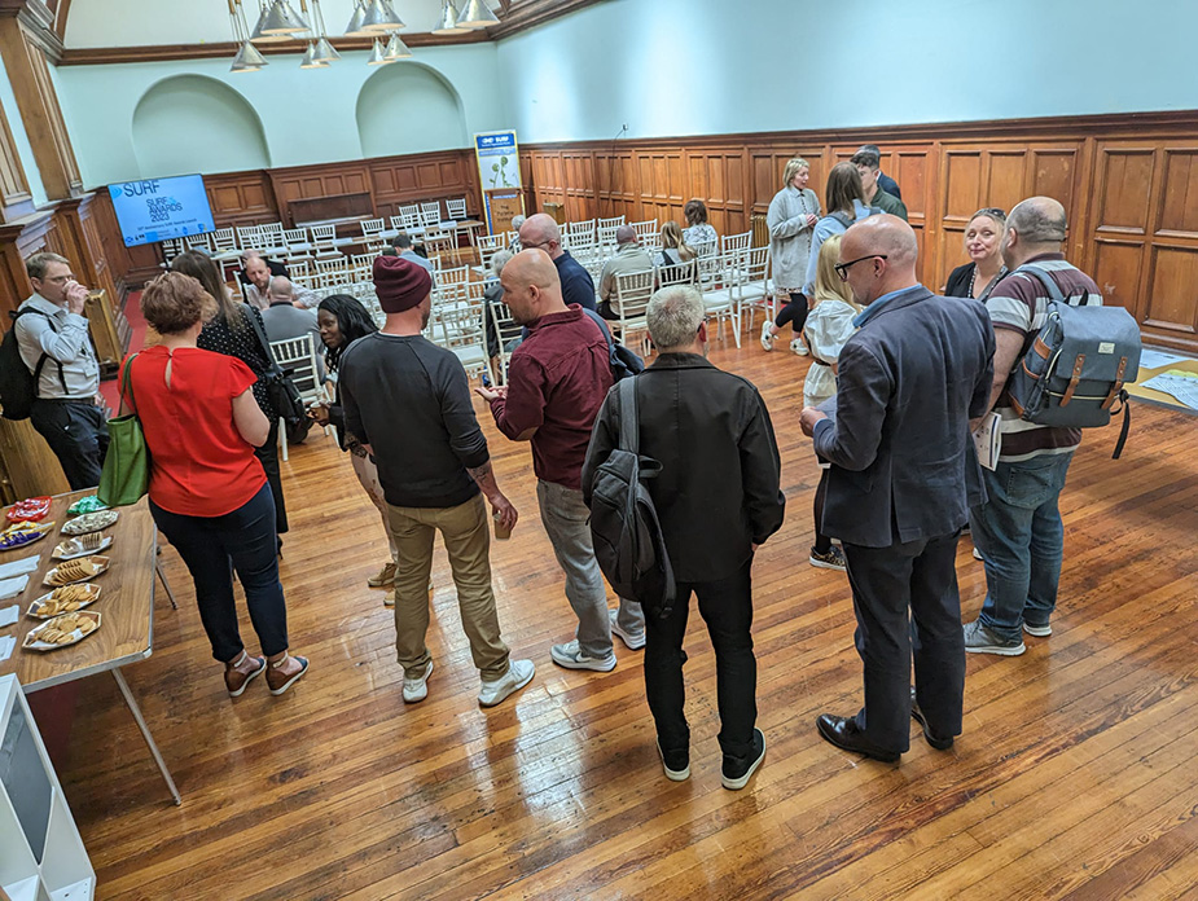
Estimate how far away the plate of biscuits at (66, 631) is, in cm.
228.9
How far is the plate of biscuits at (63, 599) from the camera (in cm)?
246.1
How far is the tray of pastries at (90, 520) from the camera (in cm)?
301.2
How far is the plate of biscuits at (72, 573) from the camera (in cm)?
264.3
